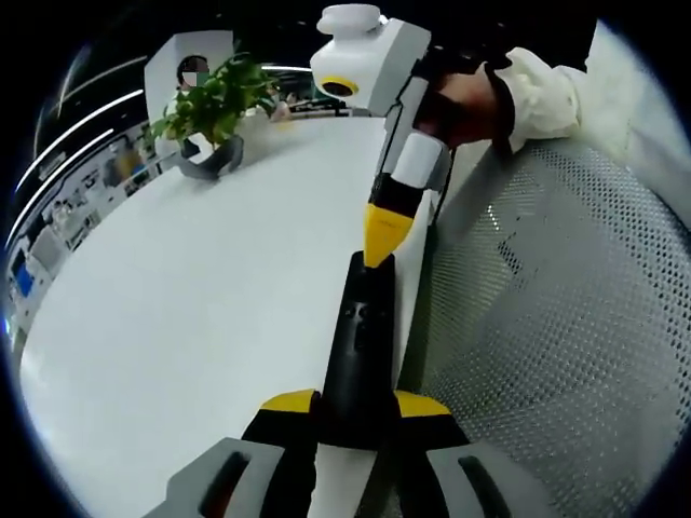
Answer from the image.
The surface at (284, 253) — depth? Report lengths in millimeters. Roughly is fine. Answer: 222 millimeters
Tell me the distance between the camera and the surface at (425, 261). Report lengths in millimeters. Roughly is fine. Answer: 219 millimeters
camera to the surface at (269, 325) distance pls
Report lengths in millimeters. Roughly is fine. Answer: 162 millimeters
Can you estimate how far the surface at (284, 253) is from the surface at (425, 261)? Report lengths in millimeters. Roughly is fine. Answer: 142 millimeters
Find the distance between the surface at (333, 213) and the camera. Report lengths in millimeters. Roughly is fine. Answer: 274 millimeters
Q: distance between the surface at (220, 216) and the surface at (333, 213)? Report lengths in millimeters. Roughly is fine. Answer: 175 millimeters
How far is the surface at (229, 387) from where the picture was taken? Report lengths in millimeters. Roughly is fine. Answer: 125 millimeters
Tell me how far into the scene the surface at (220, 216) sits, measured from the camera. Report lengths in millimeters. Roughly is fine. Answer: 290 millimeters
